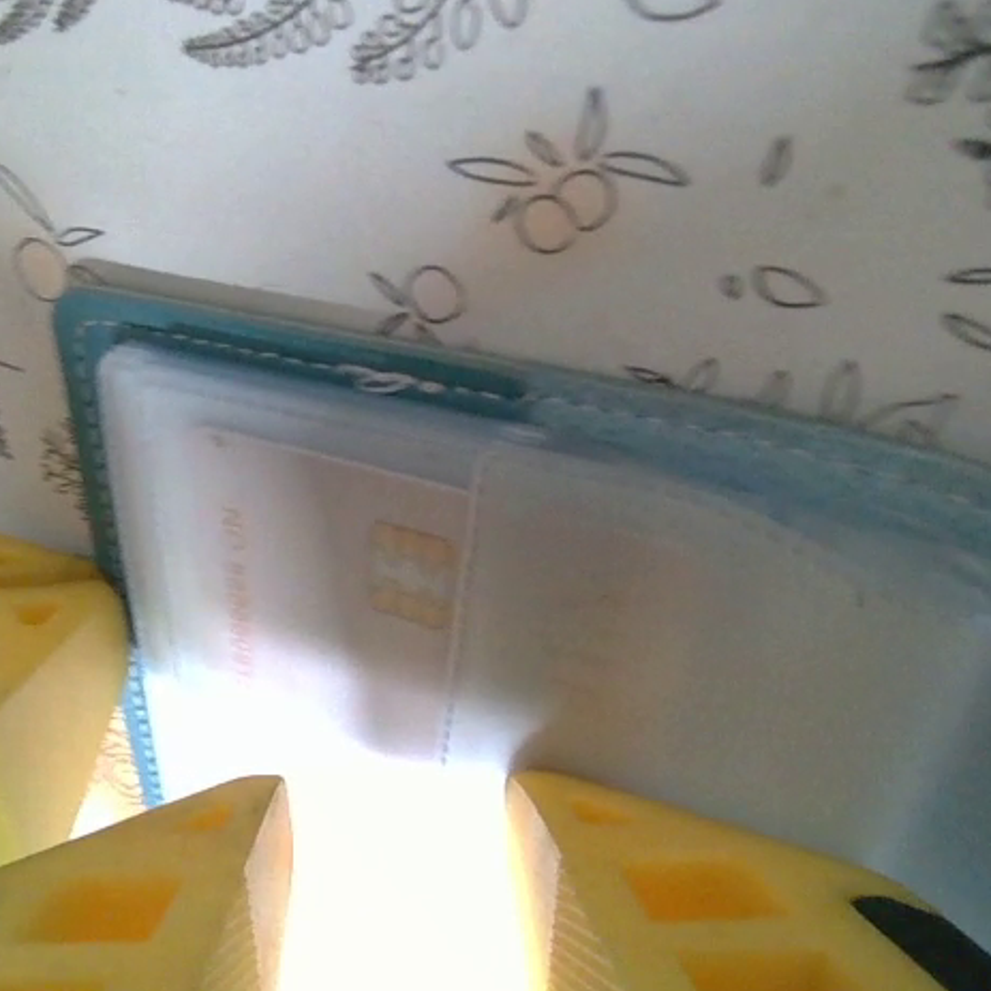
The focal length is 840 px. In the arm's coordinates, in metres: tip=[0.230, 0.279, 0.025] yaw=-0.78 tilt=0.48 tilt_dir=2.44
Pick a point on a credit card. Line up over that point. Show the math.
Credit card: pixel (324, 578)
Spot straight below the gripper: (440, 752)
Gap right in the image ≈ -0.014 m
Gap up in the image ≈ 0.021 m
Image right, in the arm's axes = (cos(yaw), sin(yaw)) = (cos(-0.78), sin(-0.78)) = (0.711, -0.703)
Image up, in the arm's axes = (-sin(yaw), cos(yaw)) = (0.703, 0.711)
Move = gap right · image right + gap up · image up = -0.014 · (0.711, -0.703) + 0.021 · (0.703, 0.711) = (0.005, 0.025) m
New position = tip + move = (0.230, 0.279) + (0.005, 0.025) = (0.235, 0.304) m
Distance to move = √(0.005² + 0.025²) = 0.025 m
Lined up already (within 0.02 m)? 0.025 ≥ 0.02, so no
